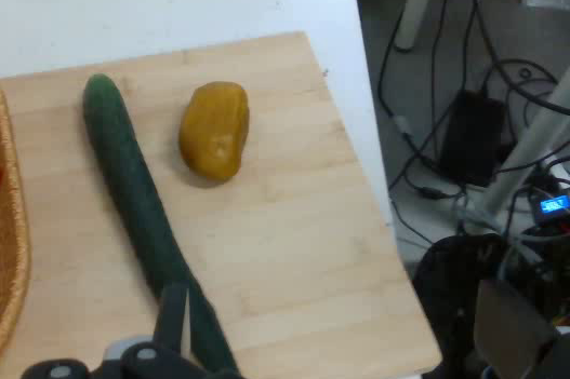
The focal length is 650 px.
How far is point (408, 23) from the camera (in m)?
1.48
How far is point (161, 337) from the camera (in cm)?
14.9
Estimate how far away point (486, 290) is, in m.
0.18
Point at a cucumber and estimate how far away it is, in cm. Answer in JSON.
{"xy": [136, 201], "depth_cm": 52.1}
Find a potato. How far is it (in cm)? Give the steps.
Location: (214, 130)
Opposite edges: (181, 122), (246, 137)
Apparent span = sqrt((246 - 181)^2 + (137 - 122)^2) = 67 px
Actual span ≈ 5.8 cm
Distance from the camera = focal length * actual span / apparent span = 650 * 5.8 / 67 = 56.3 cm
